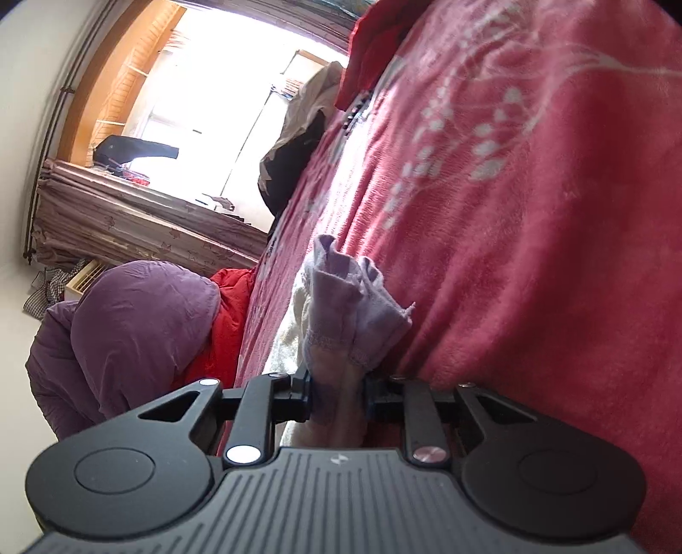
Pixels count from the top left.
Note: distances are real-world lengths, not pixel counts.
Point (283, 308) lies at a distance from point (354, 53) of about 498 millimetres.
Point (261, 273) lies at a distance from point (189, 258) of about 1475 millimetres.
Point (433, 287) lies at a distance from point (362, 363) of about 56 millimetres.
